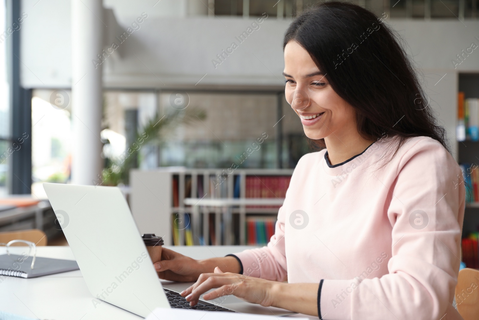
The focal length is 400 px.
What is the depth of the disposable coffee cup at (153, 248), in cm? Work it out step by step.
Endpoints: (148, 233), (159, 261)
Physical size ≈ 7.6 cm
Apparent size = sqrt((159 - 148)^2 + (261 - 233)^2) = 30 px
Distance from the camera = focal length * physical size / apparent size = 400 * 7.6 / 30 = 101.3 cm
